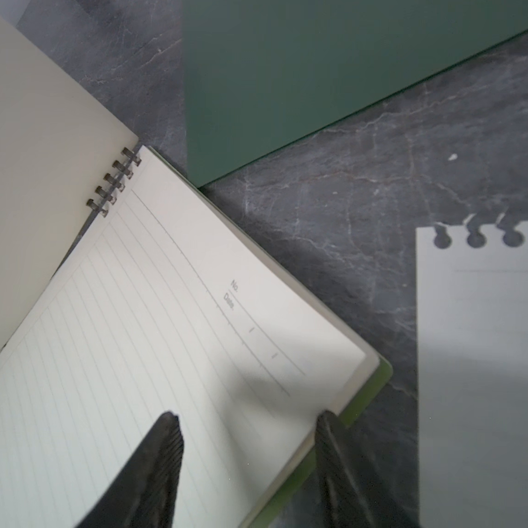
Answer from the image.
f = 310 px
As seen in this image, should the gripper go up or down to move toward the dark green notebook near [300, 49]?
Answer:
up
Which lateral direction should the top lined page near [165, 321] be displaced in so that it is horizontally centred in the frame, the camera remaining stationary?
Answer:
right
If the dark green notebook were moved to the right, would it end up farther from the gripper?
Answer:
yes
